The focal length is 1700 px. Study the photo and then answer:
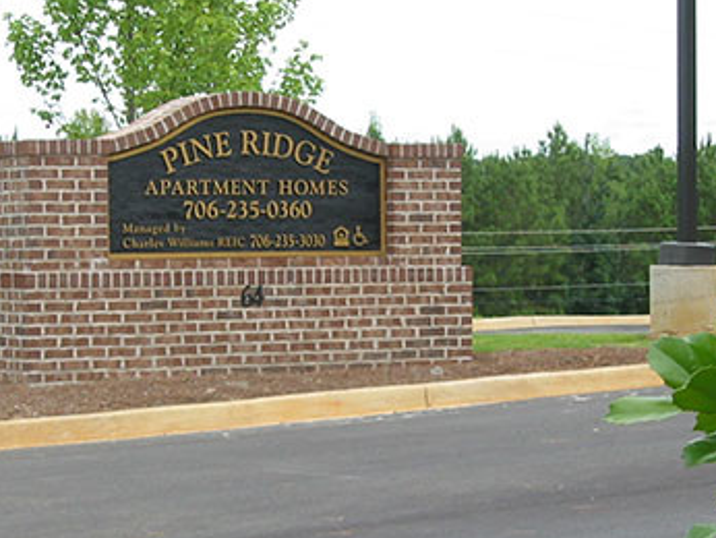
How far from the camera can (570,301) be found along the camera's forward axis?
3292cm

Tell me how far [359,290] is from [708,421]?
1560 cm

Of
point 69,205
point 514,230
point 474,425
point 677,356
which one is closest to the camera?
point 677,356

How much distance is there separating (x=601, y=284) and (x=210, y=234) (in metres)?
17.2

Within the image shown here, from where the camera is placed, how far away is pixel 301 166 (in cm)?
1711

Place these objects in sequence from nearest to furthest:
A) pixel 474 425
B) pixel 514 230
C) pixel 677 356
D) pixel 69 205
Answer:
pixel 677 356, pixel 474 425, pixel 69 205, pixel 514 230

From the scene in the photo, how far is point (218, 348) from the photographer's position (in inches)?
648

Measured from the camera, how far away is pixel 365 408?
14783mm

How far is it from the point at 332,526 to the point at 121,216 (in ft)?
24.7

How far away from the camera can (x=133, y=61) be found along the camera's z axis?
28.8 m

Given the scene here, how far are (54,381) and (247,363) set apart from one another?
188cm

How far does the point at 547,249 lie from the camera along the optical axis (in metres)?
32.2

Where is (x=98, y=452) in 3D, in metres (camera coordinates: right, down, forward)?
(-1.94, 1.37, 12.65)

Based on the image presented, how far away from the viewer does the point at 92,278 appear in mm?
16149

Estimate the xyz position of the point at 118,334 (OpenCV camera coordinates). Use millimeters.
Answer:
(-2270, 618, 16148)

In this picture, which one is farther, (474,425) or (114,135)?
(114,135)

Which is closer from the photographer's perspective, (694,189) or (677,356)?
(677,356)

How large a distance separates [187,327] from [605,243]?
1759cm

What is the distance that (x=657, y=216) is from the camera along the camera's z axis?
3228cm

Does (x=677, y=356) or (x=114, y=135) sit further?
(x=114, y=135)

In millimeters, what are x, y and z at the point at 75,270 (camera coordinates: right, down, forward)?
(-2673, 10, 16121)

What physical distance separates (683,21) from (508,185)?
15.3 m

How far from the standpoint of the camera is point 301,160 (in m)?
17.1
